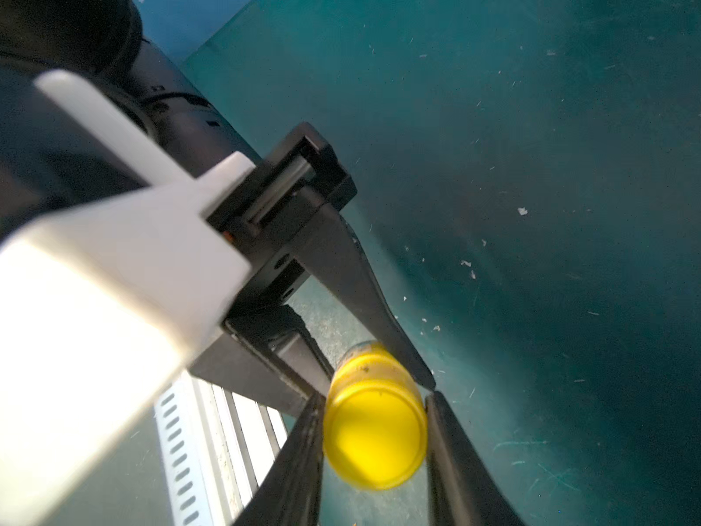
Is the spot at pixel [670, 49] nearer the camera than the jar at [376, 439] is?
no
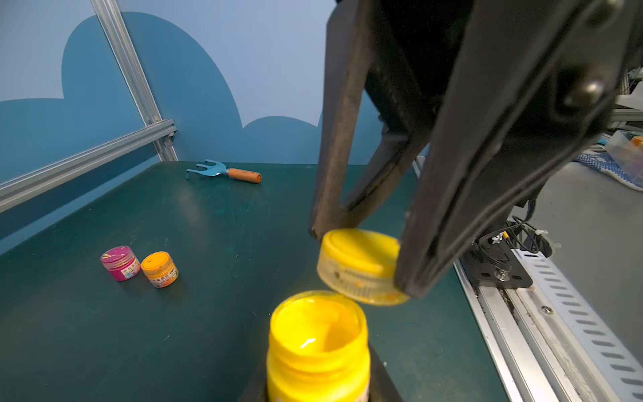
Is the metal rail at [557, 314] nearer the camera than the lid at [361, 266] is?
no
